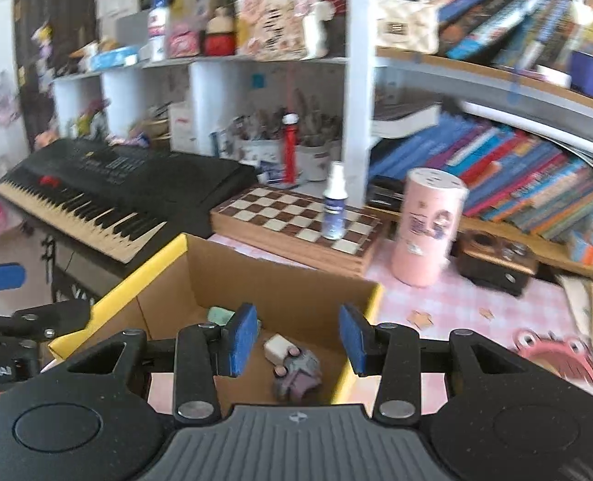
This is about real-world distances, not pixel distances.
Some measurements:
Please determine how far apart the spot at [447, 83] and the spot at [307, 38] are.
About 33.4 centimeters
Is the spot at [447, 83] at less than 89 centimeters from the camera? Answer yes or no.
Yes
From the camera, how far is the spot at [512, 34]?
About 41.3 centimeters
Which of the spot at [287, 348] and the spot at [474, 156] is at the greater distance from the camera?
The spot at [474, 156]
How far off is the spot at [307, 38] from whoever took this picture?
About 48.5 centimeters
